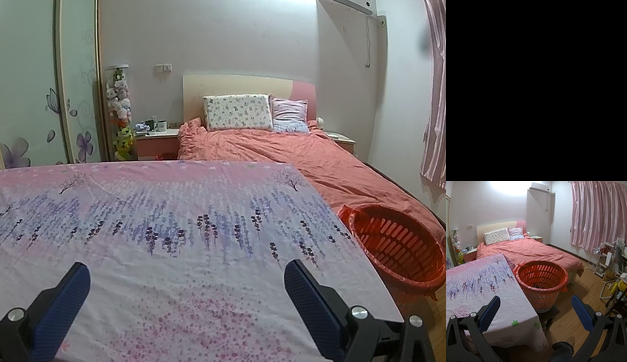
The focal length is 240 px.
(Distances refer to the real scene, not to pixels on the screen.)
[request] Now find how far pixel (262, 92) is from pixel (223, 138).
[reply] 2.7 ft
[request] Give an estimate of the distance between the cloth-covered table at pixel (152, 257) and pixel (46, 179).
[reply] 1.6 ft
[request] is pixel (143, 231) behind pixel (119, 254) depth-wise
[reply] yes
